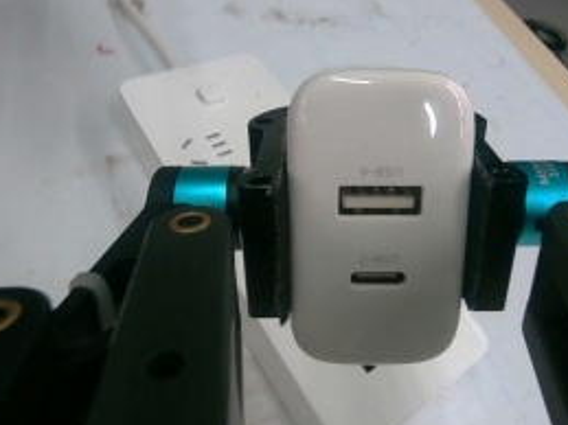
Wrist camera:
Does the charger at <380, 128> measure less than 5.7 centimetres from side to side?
Yes
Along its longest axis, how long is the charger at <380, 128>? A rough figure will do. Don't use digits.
Five centimetres
